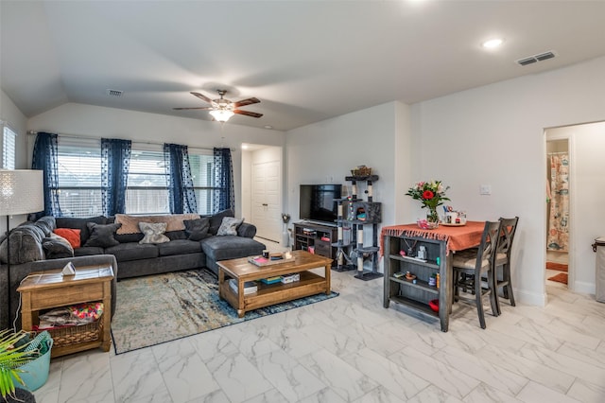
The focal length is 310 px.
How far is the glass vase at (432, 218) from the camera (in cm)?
322.9
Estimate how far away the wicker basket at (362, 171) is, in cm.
492.6
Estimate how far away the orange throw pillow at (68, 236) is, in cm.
423.4
